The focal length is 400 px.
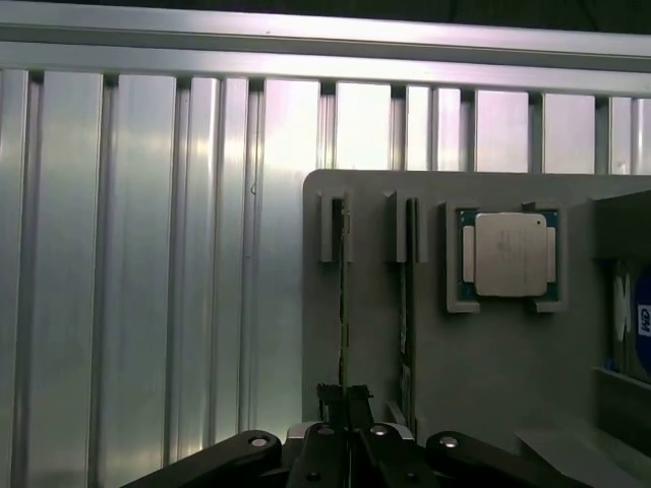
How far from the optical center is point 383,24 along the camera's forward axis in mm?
226

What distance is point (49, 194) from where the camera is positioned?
0.213 meters

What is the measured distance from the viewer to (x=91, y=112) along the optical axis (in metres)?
0.216

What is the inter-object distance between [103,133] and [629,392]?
0.305 meters

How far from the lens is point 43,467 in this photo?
0.691 ft

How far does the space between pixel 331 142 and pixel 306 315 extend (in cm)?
9.6

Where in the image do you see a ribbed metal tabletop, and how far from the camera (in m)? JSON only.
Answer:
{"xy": [153, 254], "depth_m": 0.216}

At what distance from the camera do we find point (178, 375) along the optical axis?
21.5cm

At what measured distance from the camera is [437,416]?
0.695 ft

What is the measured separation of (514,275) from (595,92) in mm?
124

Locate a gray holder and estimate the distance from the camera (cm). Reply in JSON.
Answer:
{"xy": [489, 356], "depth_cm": 21.4}

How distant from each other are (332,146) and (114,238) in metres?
0.129

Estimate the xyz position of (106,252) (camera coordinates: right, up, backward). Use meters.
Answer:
(-0.118, -0.002, -0.215)

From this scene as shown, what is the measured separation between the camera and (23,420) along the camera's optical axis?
21.1 cm

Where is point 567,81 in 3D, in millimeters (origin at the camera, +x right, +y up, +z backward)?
(140, 97, -230)

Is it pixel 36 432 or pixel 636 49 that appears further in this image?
pixel 636 49

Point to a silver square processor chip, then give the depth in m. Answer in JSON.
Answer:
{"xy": [507, 252], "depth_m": 0.202}

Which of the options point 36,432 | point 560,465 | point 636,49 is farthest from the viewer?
point 636,49

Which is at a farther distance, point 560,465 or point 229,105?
point 229,105

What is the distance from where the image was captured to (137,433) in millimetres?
213

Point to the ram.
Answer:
(344, 296)
